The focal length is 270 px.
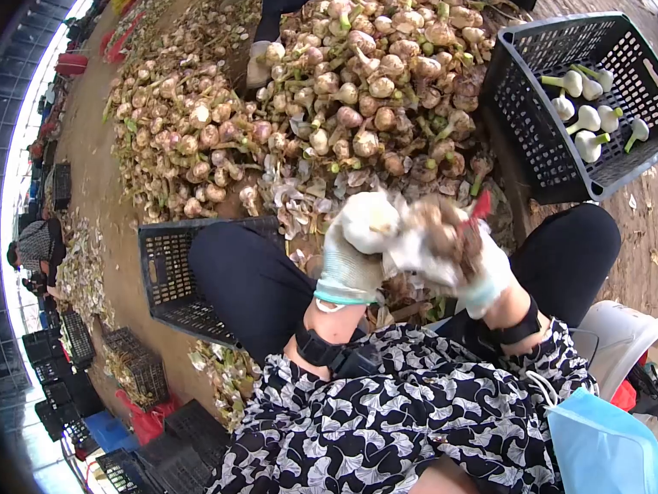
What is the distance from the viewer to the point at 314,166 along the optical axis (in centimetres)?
60.1

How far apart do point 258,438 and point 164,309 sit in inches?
28.38

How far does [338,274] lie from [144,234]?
0.71 metres

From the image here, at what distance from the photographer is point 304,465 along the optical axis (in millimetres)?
153

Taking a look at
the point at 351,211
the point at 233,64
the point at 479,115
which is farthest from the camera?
the point at 233,64

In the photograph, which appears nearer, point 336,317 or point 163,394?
point 336,317

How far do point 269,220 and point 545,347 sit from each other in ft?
2.01

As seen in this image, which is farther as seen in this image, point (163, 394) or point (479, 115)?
point (163, 394)

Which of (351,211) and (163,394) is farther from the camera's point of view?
(163,394)

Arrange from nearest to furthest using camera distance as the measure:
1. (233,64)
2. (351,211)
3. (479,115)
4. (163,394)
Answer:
(351,211), (479,115), (233,64), (163,394)

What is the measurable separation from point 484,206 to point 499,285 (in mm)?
400

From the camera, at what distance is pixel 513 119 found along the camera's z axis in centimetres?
37.1

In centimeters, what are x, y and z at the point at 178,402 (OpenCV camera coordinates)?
(-84.1, 83.6, 108.0)

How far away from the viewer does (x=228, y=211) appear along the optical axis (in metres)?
0.80

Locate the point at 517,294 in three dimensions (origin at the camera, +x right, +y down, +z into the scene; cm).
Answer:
(19.6, 5.2, 22.4)

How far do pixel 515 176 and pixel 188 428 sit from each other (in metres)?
1.42

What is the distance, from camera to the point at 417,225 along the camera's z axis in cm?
21.2

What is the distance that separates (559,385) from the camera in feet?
0.59

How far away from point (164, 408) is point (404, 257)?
1.57m

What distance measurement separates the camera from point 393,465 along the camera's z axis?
5.67 inches

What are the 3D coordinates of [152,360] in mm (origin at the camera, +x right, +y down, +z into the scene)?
(-980, 615, 1113)

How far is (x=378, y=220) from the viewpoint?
262mm

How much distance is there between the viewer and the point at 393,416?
19.0 cm
